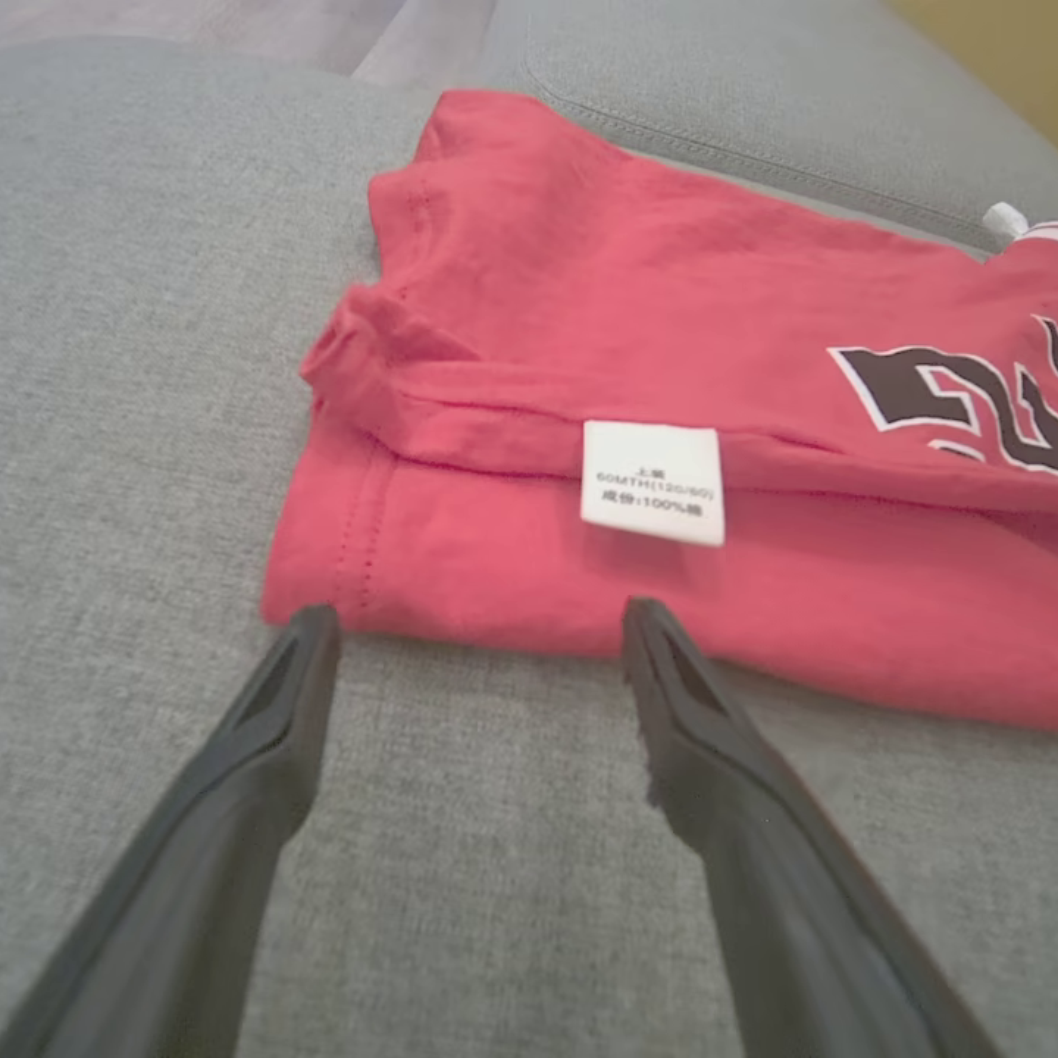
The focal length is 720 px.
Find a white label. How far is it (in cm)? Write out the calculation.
Pixel: (650, 465)
Edge pixels: (582, 477), (721, 488)
Apparent size = sqrt((721 - 582)^2 + (488 - 477)^2) = 139 px
True size: about 2.6 cm
Depth = focal length * true size / apparent size = 720 * 2.6 / 139 = 13.5 cm
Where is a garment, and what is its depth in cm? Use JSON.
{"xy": [1042, 548], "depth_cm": 15.3}
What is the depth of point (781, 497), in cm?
15.4
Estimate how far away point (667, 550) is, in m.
0.139
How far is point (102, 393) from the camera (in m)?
0.151
